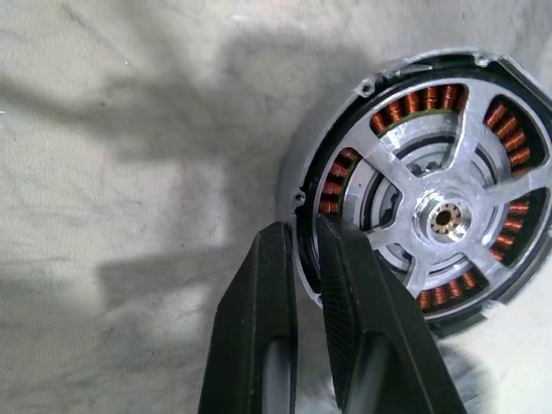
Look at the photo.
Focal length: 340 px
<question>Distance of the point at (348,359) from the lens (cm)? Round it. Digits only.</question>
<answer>6</answer>
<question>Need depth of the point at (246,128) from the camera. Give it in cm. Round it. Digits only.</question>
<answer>11</answer>
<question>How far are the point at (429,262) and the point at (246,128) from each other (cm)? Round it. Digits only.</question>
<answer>7</answer>
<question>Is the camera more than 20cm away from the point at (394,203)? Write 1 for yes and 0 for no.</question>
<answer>0</answer>
